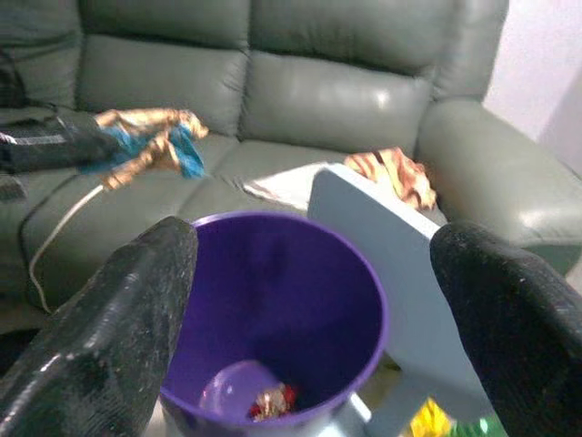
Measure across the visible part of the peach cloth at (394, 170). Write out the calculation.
True size ≈ 20.7 cm
Opposite edges: (366, 153), (436, 196)
Size in the image = √((436 - 366)² + (196 - 153)²) = 82 px
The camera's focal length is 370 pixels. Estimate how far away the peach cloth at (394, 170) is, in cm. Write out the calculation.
Distance = focal length × true size / size in the image = 370 × 20.7 / 82 = 93.4 cm
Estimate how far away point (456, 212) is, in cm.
80.0
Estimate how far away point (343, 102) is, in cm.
101.7
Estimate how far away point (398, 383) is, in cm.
51.2
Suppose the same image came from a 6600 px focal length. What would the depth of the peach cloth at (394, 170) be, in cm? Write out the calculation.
Distance = focal length × true size / size in the image = 6600 × 20.7 / 82 = 1666.1 cm
